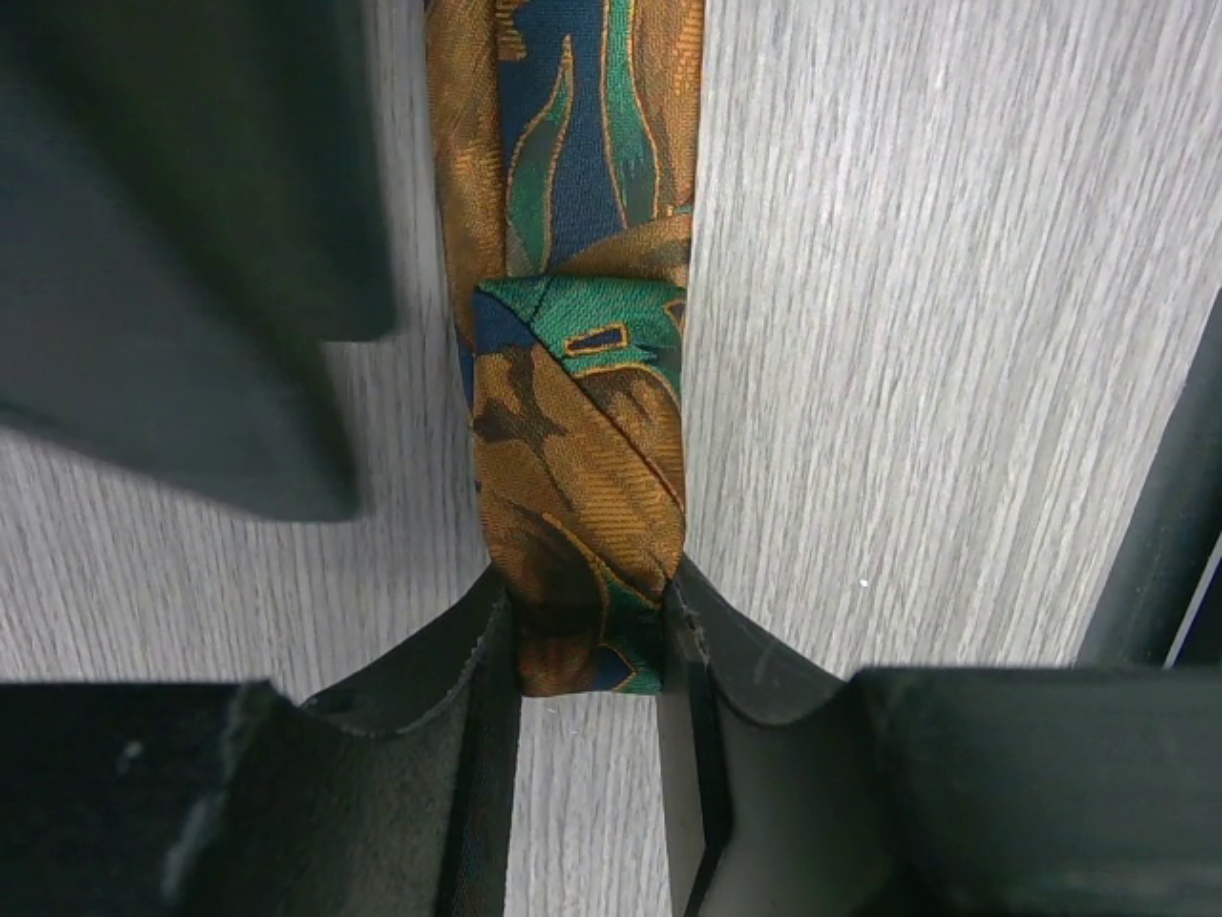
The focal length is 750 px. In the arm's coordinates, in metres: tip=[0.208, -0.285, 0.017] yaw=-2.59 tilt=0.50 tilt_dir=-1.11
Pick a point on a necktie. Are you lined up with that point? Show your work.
Necktie: at (562, 100)
Where the gripper would land: (595, 554)
Gap right in the picture: about -0.005 m
Gap up in the picture: about 0.081 m
Picture right, in the arm's axes = (cos(yaw), sin(yaw)) = (cos(-2.59), sin(-2.59)) = (-0.852, -0.524)
Picture up, in the arm's axes = (-sin(yaw), cos(yaw)) = (0.524, -0.852)
Move = gap right * picture right + gap up * picture up = -0.005 * (-0.852, -0.524) + 0.081 * (0.524, -0.852) = (0.047, -0.066) m
Target = tip + move = (0.208, -0.285) + (0.047, -0.066) = (0.255, -0.351) m
Length of the move = sqrt(0.047^2 + (-0.066)^2) = 0.081 m
Lined up (within 0.02 m)? 0.081 >= 0.02, so no
